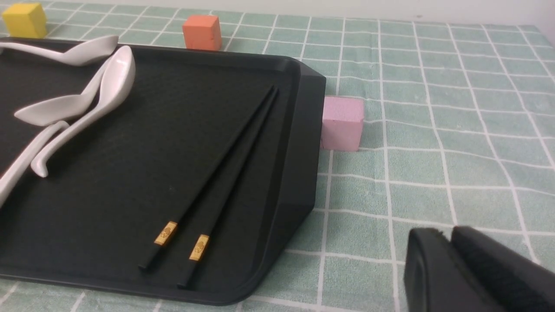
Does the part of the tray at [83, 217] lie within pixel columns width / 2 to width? No.
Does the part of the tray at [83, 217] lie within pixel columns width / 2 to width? No.
